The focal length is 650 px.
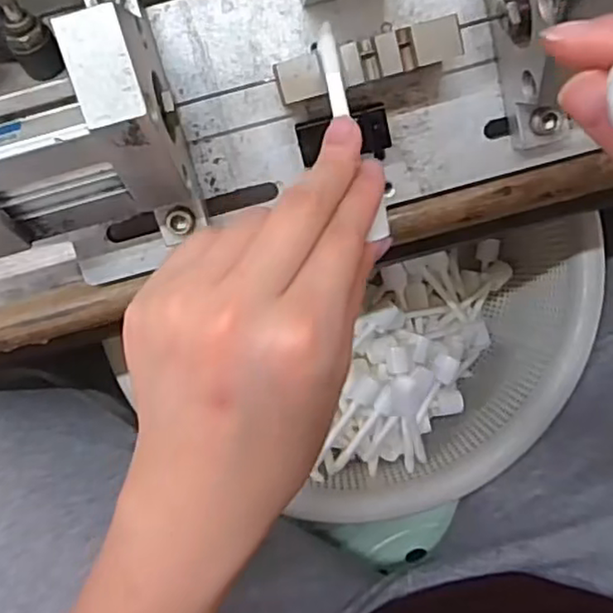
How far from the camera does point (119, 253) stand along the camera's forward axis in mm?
288

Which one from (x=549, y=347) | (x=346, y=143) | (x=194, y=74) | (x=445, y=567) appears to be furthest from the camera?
(x=549, y=347)

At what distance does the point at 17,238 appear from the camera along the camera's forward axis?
23.8 cm

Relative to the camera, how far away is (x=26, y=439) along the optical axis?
15.23 inches

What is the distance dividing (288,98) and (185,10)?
6.3cm

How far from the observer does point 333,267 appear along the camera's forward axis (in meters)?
0.201

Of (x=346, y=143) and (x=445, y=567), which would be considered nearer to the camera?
(x=346, y=143)

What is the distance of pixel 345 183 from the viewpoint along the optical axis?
225mm

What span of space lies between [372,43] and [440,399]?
1.067 feet

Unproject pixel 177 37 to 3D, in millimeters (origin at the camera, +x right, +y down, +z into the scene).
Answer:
(-54, -112, 259)

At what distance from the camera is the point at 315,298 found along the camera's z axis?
0.628 ft

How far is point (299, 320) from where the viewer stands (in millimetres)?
185

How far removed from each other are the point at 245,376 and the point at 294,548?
11.74 inches

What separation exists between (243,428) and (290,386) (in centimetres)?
2.1

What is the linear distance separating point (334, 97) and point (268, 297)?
0.311 feet

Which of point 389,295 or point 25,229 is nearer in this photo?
point 25,229

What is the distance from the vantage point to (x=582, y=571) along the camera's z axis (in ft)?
1.347

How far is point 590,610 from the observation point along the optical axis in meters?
0.406

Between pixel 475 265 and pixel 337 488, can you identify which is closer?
pixel 337 488

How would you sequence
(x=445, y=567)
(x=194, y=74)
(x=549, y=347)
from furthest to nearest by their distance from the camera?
(x=549, y=347) > (x=445, y=567) > (x=194, y=74)

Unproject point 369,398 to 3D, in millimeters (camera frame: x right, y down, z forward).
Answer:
(44, 63, 478)

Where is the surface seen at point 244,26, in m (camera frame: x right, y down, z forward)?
(-0.026, -0.116, 0.259)

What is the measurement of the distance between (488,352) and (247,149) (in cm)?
35.8
